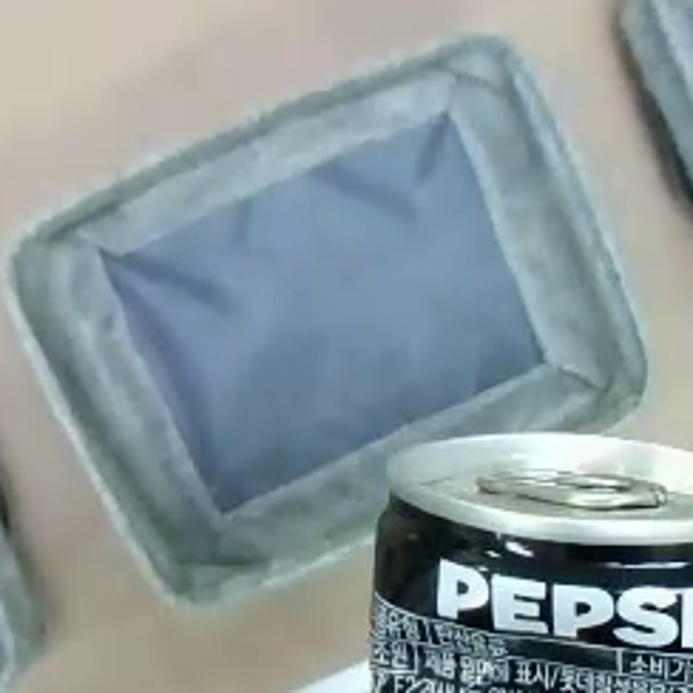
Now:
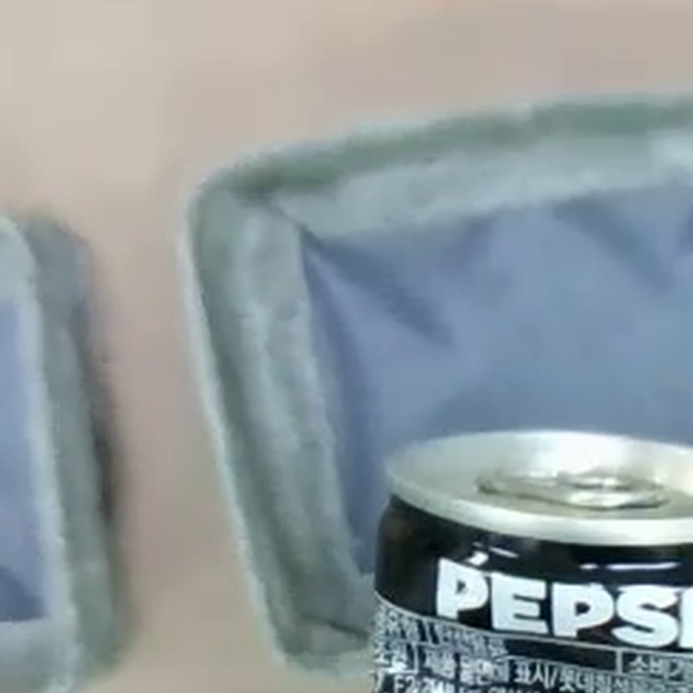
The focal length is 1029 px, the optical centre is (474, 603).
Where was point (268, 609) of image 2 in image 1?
[151, 563]
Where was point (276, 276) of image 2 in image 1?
[92, 296]
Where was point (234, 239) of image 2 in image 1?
[49, 277]
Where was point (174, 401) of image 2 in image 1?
[37, 417]
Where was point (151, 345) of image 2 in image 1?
[6, 376]
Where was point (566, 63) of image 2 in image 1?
[285, 52]
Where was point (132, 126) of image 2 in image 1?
out of view
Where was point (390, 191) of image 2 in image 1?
[165, 201]
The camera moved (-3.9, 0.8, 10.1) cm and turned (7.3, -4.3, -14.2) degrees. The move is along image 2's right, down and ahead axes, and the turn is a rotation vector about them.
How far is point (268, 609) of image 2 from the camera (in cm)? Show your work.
In image 1: (151, 563)
Lens distortion: too large to triangulate
Depth ~ 41.4 cm
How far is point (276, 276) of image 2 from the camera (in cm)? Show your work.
In image 1: (92, 296)
Lens distortion: too large to triangulate
Depth ~ 45.0 cm
